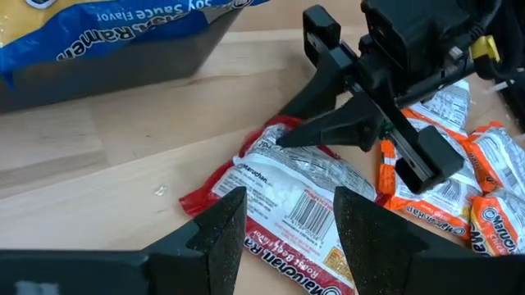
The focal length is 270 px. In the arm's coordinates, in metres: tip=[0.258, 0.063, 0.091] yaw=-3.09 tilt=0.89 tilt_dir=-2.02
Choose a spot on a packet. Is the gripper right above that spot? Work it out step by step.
Packet: pixel (290, 177)
Spot straight below the gripper: (209, 223)
Gap right in the image ≈ 0.048 m
Gap up in the image ≈ 0.032 m
Image right, in the arm's axes = (cos(yaw), sin(yaw)) = (cos(-3.09), sin(-3.09)) = (-0.999, -0.052)
Image up, in the arm's axes = (-sin(yaw), cos(yaw)) = (0.052, -0.999)
Move = gap right · image right + gap up · image up = 0.048 · (-0.999, -0.052) + 0.032 · (0.052, -0.999) = (-0.046, -0.034) m
Target = tip + move = (0.258, 0.063) + (-0.046, -0.034) = (0.212, 0.029) m
Length of the move = √((-0.046)² + (-0.034)²) = 0.057 m
Lined up (within 0.02 m)? 0.057 ≥ 0.02, so no
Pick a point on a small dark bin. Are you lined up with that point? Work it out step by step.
Small dark bin: pixel (156, 61)
Spot straight below the gripper: (209, 223)
Gap right in the image ≈ -0.056 m
Gap up in the image ≈ 0.092 m
Image right, in the arm's axes = (cos(yaw), sin(yaw)) = (cos(-3.09), sin(-3.09)) = (-0.999, -0.052)
Image up, in the arm's axes = (-sin(yaw), cos(yaw)) = (0.052, -0.999)
Move = gap right · image right + gap up · image up = -0.056 · (-0.999, -0.052) + 0.092 · (0.052, -0.999) = (0.061, -0.089) m
Target = tip + move = (0.258, 0.063) + (0.061, -0.089) = (0.319, -0.026) m
Length of the move = √(0.061² + (-0.089)²) = 0.108 m
Lined up (within 0.02 m)? 0.108 ≥ 0.02, so no
